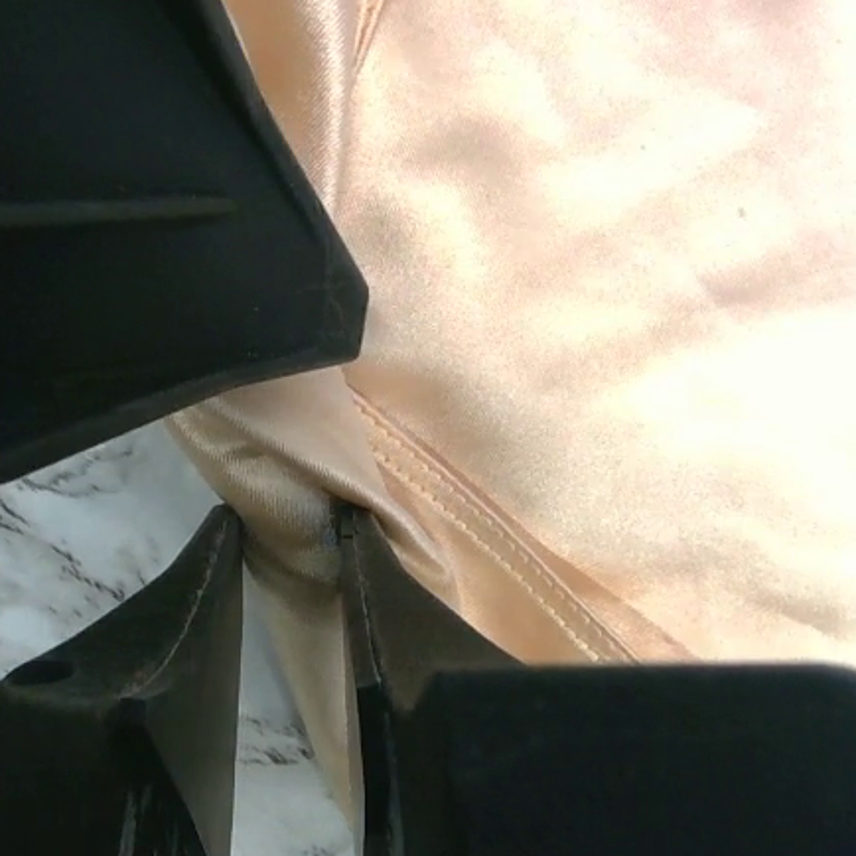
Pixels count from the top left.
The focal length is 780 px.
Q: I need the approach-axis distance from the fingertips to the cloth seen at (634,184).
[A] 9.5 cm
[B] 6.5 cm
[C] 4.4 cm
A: [C] 4.4 cm
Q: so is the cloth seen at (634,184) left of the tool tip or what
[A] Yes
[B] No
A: [B] No
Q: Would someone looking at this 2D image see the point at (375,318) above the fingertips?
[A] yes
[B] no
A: [A] yes
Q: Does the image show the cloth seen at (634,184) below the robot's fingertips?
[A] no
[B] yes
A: [A] no
